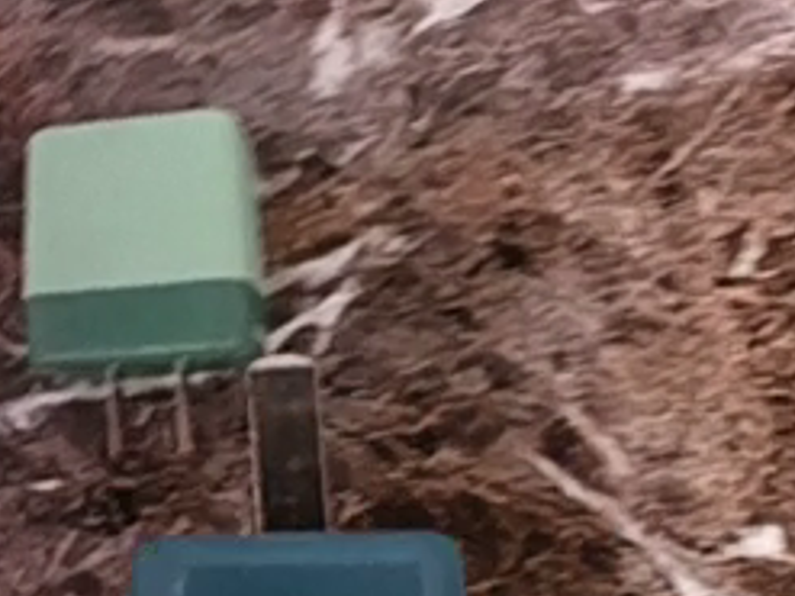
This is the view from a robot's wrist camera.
> Which way, left or right, should you tell someone standing behind the camera and facing the same way to turn so the green plug is straight ahead?
left
> Tapping the green plug on its left edge sends it which way, toward the centre or away from the centre of the image?
toward the centre
